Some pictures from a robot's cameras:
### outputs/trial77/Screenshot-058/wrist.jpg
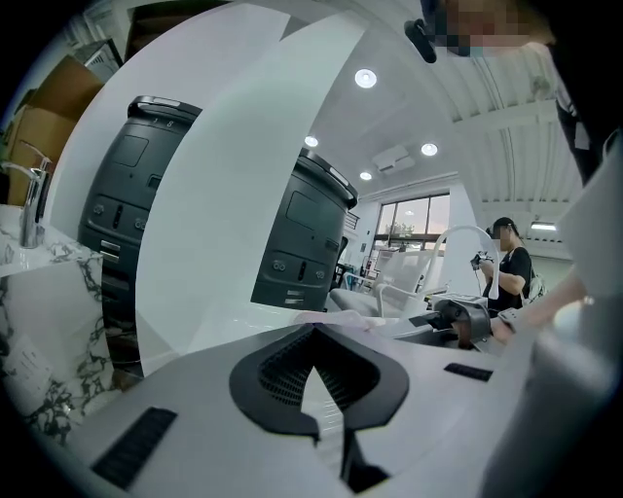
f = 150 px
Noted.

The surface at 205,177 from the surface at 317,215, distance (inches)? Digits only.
20
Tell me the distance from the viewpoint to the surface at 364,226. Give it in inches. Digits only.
274
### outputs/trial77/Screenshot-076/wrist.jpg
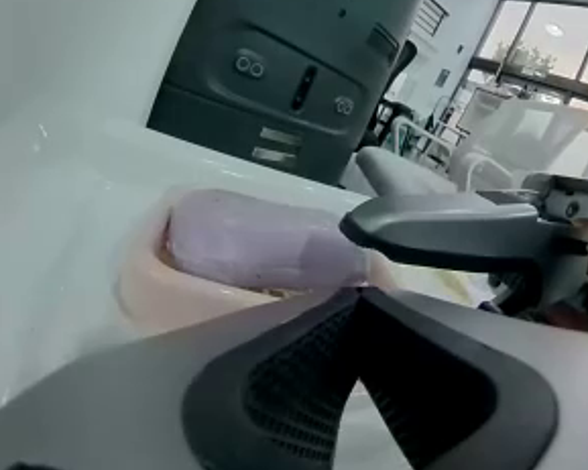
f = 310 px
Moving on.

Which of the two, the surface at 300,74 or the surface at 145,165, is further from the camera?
surface at 300,74
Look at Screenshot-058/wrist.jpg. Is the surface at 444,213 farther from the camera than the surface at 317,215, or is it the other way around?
surface at 444,213
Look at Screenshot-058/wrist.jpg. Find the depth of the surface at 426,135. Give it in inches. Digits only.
127
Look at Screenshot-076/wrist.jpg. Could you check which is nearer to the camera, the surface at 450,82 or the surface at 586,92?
surface at 586,92
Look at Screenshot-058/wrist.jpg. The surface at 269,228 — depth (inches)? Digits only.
10
